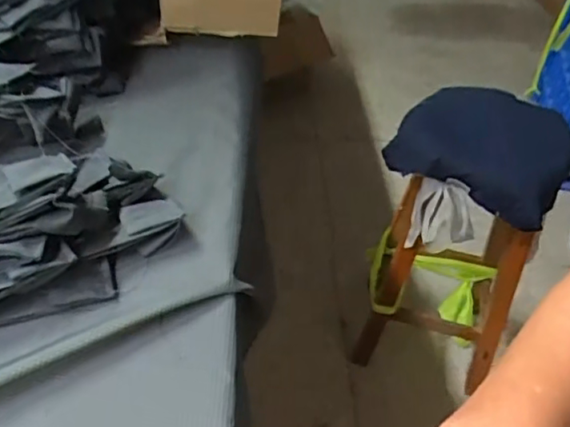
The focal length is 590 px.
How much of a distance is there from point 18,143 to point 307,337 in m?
0.98

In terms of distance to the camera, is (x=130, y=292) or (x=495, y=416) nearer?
(x=495, y=416)

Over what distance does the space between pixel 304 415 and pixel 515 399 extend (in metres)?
1.22

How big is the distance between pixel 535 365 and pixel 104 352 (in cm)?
28.3

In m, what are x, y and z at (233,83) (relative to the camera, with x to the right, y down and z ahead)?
(-0.067, -0.167, 0.750)

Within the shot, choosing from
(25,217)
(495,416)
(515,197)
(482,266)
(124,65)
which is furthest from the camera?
(482,266)

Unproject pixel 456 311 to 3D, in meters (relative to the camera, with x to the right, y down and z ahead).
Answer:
(0.405, 0.232, 1.411)

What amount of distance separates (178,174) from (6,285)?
19.6 centimetres

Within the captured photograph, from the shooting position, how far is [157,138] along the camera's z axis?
2.144 feet

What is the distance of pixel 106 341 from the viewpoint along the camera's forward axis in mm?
425

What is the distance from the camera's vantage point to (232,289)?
1.581 ft

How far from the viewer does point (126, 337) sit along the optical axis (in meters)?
0.43

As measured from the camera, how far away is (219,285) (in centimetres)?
47.8

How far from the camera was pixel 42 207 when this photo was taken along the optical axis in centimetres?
45.5

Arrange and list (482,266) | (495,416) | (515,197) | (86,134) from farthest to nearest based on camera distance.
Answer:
(482,266) → (515,197) → (86,134) → (495,416)

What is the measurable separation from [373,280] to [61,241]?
99.9 cm

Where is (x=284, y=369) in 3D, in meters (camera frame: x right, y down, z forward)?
(-0.002, 0.377, 1.413)

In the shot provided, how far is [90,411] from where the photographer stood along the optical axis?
0.39 metres

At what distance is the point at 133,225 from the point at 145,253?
2.9 centimetres

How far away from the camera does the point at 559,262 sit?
1.68 m

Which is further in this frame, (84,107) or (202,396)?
(84,107)

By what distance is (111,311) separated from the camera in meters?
0.45

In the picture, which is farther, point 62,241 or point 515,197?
point 515,197
